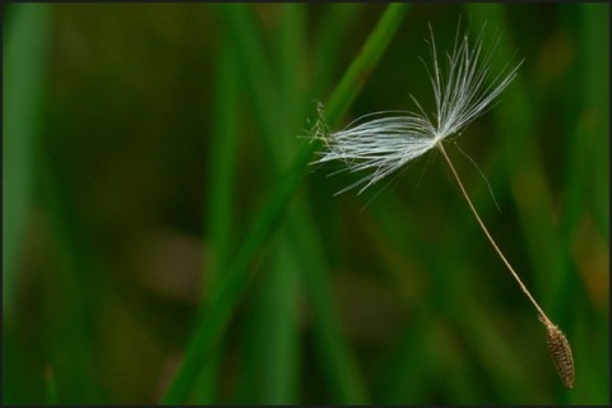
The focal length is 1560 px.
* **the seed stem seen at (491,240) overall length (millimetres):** 10
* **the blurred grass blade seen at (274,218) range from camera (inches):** 3.2
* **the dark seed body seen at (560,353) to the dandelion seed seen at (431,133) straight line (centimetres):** 1.4
